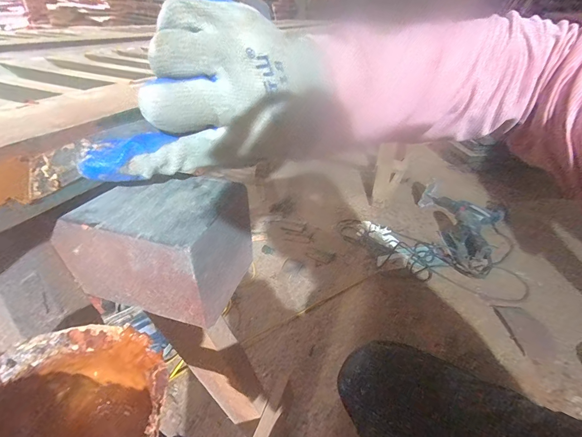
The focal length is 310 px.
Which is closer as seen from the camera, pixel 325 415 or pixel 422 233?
pixel 325 415

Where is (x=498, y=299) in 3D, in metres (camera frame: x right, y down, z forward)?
(0.671, 0.261, 1.002)

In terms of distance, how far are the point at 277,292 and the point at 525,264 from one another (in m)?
0.939

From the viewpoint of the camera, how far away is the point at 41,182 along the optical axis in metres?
0.147

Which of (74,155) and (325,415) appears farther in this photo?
(325,415)

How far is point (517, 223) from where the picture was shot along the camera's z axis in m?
1.326

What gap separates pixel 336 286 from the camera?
1.033 metres

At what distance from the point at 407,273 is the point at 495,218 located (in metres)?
0.571

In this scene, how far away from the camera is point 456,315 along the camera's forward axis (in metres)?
0.958

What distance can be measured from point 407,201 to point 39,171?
1.488m

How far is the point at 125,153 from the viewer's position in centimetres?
16.1

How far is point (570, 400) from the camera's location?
75.8 centimetres

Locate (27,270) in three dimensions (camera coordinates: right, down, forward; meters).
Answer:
(-0.151, 0.030, 0.178)

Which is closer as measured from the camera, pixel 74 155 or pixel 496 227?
pixel 74 155

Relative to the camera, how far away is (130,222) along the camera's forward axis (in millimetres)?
166

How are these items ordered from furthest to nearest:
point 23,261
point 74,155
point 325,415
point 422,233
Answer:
point 422,233 → point 325,415 → point 23,261 → point 74,155

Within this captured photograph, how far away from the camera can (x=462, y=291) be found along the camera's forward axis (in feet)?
3.402

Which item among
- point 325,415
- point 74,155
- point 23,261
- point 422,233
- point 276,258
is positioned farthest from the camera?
point 422,233

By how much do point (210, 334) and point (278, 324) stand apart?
59.2cm

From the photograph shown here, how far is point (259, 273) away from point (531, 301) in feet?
2.940

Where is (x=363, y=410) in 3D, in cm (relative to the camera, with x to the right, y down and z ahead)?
(11.4, 30.1, 48.7)

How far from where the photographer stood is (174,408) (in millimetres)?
731

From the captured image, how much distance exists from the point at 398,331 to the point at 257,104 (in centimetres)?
89.9
